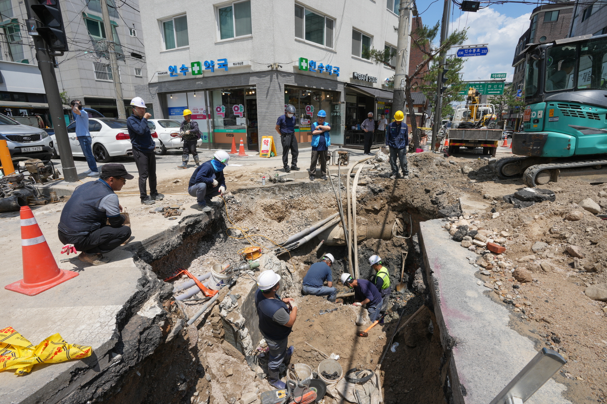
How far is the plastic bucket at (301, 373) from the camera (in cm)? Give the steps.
Opposite edges: (287, 371), (312, 371)
Actual span ≈ 37.5 cm
Span in the image = 312 − 287 = 25 px
Focal length ≈ 280 px
Depth = focal length × actual span ÷ span in the image = 280 × 37.5 ÷ 25 = 420.0 cm
